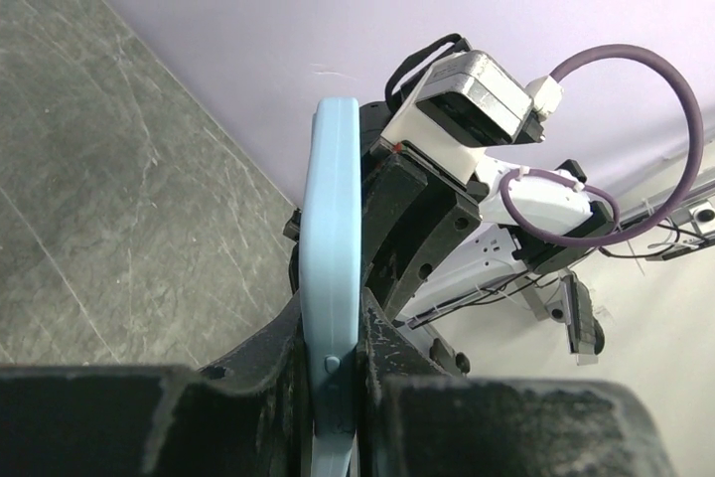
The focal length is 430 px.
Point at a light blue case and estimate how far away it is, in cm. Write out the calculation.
Location: (331, 219)
Edges: (299, 287), (359, 287)
Size in pixels = 359 − 299 = 60 px
Actual size ≈ 1.2 cm
Depth = focal length × actual size ÷ size in pixels = 430 × 1.2 ÷ 60 = 8.6 cm
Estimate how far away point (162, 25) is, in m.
0.730
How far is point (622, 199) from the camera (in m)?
0.868
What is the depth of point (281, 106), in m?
0.786
